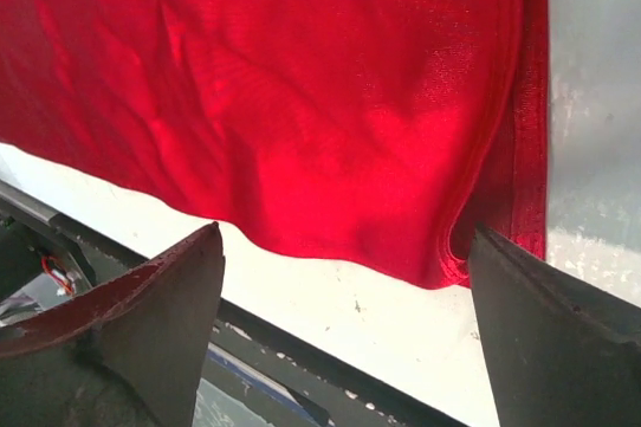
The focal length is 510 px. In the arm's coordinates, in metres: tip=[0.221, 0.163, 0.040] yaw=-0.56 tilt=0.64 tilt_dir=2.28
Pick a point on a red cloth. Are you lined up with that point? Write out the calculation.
Red cloth: at (264, 52)
Spot straight below the gripper: (397, 177)
Gap right in the picture ≈ -0.054 m
Gap up in the picture ≈ 0.030 m
Picture right, in the arm's axes = (cos(yaw), sin(yaw)) = (cos(-0.56), sin(-0.56)) = (0.847, -0.531)
Picture up, in the arm's axes = (-sin(yaw), cos(yaw)) = (0.531, 0.847)
Move = gap right × picture right + gap up × picture up = -0.054 × (0.847, -0.531) + 0.030 × (0.531, 0.847) = (-0.030, 0.054) m
Goal = tip + move = (0.221, 0.163) + (-0.030, 0.054) = (0.191, 0.217) m
Distance to move = √((-0.030)² + 0.054²) = 0.062 m
Lined up (within 0.02 m)? 0.062 ≥ 0.02, so no
